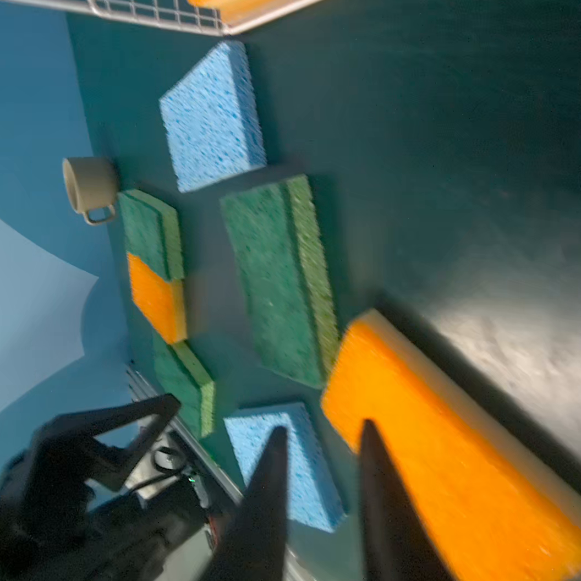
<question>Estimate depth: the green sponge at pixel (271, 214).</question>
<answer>Around 211mm.</answer>
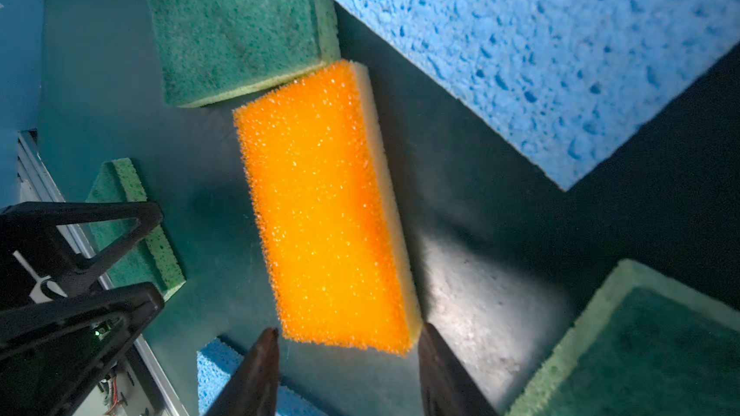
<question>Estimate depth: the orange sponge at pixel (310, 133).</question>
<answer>Around 121mm.</answer>
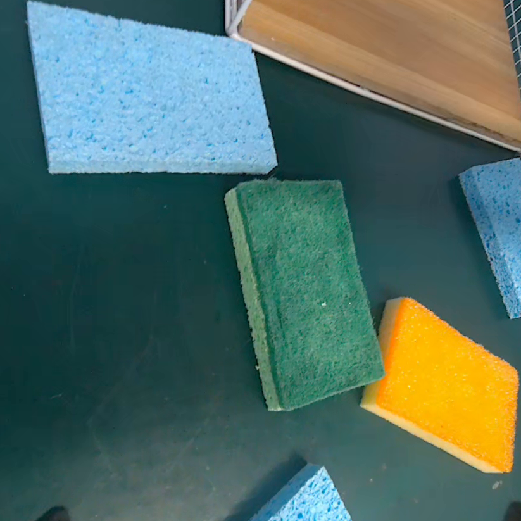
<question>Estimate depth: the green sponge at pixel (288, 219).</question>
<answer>Around 230mm.</answer>
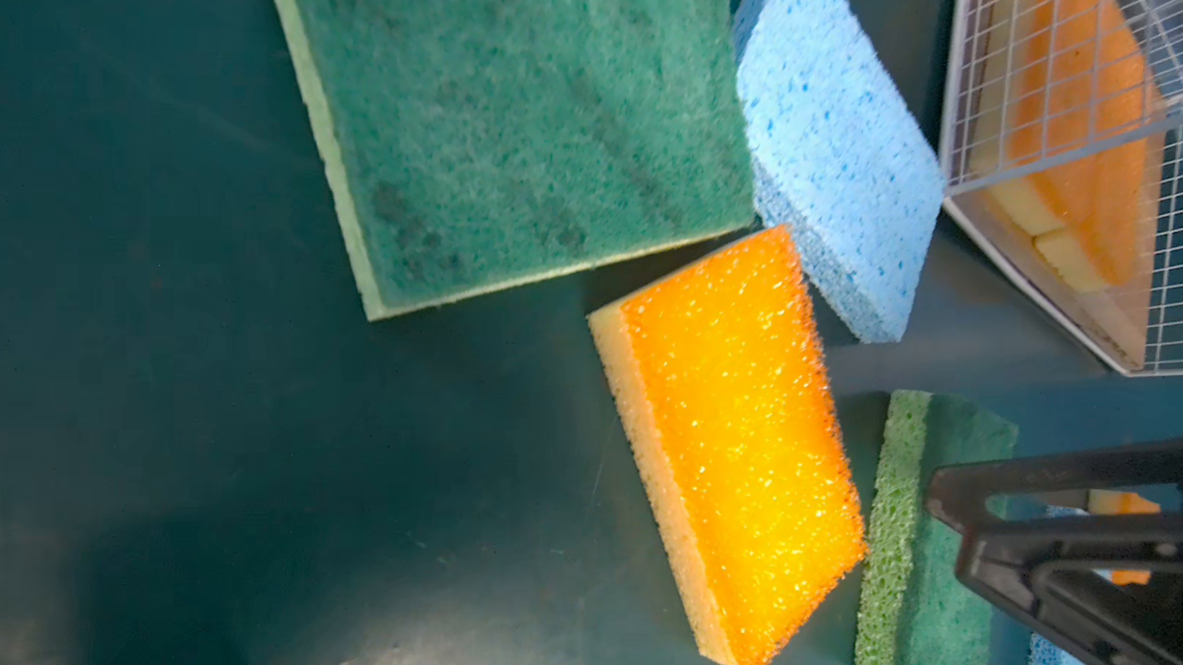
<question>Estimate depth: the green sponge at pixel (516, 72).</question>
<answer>Around 105mm.</answer>
